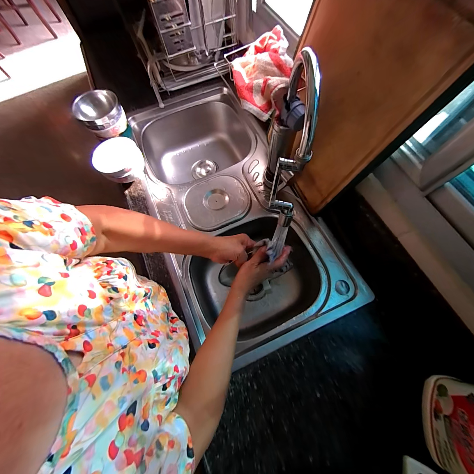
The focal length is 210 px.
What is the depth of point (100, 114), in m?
0.561
